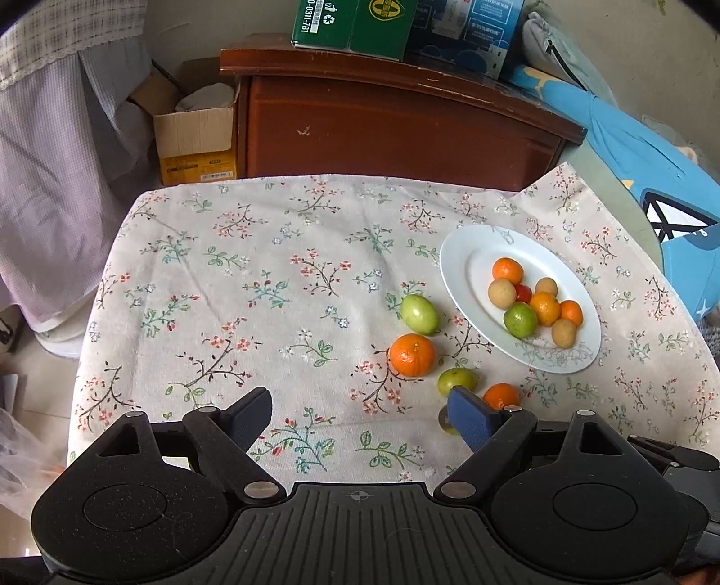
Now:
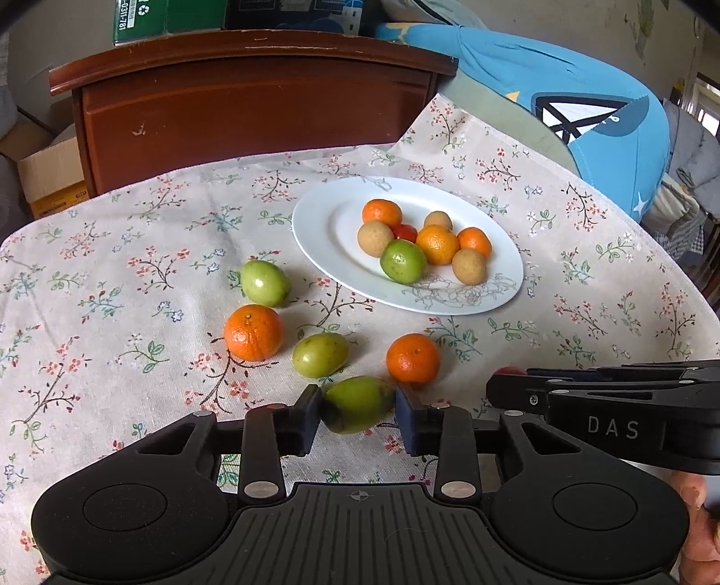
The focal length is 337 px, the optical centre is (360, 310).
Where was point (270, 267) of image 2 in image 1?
[428, 303]
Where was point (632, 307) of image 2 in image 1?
[672, 391]
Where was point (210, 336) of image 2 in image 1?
[373, 348]
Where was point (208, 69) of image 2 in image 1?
[379, 94]
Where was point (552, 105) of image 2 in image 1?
[658, 203]
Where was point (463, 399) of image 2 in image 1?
hidden
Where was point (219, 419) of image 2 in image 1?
[377, 416]
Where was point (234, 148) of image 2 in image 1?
[385, 168]
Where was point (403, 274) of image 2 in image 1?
[519, 331]
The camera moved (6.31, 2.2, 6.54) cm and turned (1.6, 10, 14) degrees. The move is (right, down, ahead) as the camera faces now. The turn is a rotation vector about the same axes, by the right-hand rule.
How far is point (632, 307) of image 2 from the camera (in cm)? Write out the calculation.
Match in image 1: (672, 391)
Lens distortion: too large to triangulate
Depth by eye ≈ 27.2 cm
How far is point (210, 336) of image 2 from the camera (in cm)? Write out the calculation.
Match in image 1: (373, 348)
Lens distortion: too large to triangulate
Depth by eye ≈ 18.7 cm
